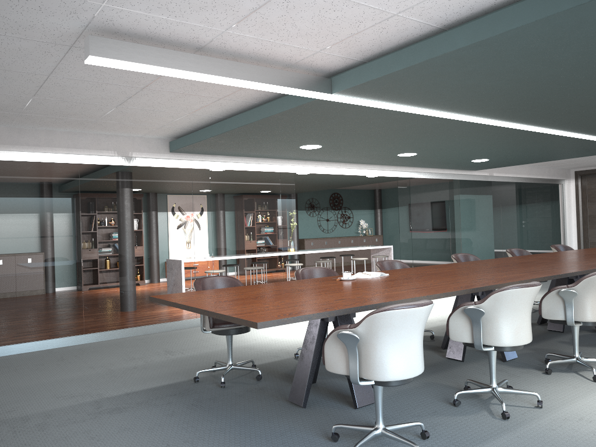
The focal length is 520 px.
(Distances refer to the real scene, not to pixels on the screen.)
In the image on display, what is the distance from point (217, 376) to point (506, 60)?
2.96 meters

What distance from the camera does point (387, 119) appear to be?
4.43 meters

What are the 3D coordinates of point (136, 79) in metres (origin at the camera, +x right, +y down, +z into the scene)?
(-1.12, -1.00, 3.58)

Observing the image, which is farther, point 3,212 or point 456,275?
point 3,212

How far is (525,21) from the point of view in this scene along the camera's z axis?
2397mm

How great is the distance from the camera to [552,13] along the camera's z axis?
90.4 inches

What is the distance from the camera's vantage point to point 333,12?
8.44 ft

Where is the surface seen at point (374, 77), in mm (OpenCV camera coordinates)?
(475, -908, 3203)

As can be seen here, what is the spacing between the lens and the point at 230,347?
3.91 m

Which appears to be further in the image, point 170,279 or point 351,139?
point 170,279

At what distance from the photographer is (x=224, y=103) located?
14.2 ft

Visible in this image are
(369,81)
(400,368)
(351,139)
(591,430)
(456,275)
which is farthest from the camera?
(351,139)

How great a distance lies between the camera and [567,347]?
177 inches

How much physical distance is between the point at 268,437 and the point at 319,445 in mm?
303

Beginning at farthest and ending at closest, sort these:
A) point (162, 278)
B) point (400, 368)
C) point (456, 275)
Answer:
point (162, 278), point (456, 275), point (400, 368)

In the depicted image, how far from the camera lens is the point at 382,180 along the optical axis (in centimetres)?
1047

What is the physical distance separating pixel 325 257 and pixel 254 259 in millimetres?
3904

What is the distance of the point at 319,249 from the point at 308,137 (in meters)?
4.88

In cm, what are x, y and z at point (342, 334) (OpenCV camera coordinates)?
(21, 52, 244)

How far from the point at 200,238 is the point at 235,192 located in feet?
2.47

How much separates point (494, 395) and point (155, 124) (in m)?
3.84

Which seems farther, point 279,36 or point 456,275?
point 456,275

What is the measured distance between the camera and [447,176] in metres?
8.92
